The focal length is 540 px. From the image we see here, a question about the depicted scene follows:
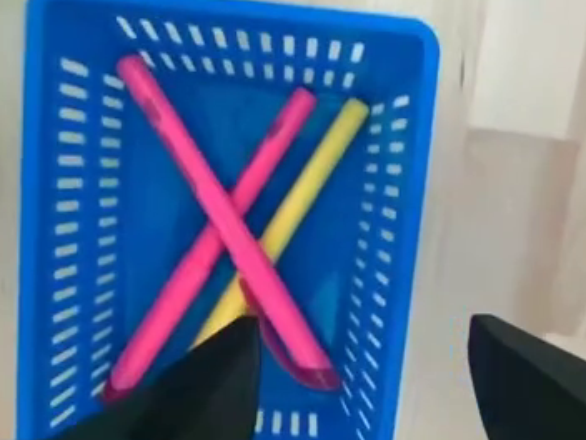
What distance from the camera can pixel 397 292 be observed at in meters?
0.16

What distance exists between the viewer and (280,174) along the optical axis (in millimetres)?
208

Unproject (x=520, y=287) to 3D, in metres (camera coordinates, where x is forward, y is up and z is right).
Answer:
(0.214, -0.028, 0.093)

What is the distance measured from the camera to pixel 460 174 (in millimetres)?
210

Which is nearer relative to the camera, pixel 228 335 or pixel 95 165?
pixel 228 335

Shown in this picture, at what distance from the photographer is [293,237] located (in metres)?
0.21

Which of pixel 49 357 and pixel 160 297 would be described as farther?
pixel 160 297

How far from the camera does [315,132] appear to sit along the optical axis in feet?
0.68

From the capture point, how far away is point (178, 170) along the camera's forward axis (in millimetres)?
207

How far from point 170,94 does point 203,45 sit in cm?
3.5

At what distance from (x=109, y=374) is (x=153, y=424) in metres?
0.15

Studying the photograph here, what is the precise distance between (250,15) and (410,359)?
0.472 feet

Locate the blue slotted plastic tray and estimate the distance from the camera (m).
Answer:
(79, 144), 0.174 m

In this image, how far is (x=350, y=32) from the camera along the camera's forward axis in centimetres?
15.3

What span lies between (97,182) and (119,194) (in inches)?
0.60

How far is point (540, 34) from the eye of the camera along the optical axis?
0.20 meters

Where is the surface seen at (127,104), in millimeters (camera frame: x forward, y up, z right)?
(202, 42, -60)

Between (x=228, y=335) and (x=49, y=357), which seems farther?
(x=49, y=357)
